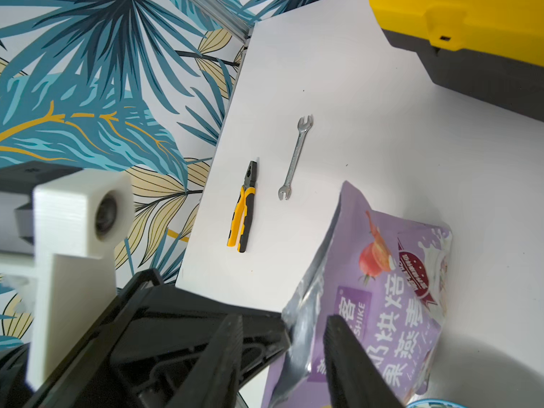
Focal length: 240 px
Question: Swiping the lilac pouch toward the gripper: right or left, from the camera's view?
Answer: left

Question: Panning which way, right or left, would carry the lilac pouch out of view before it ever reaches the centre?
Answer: left

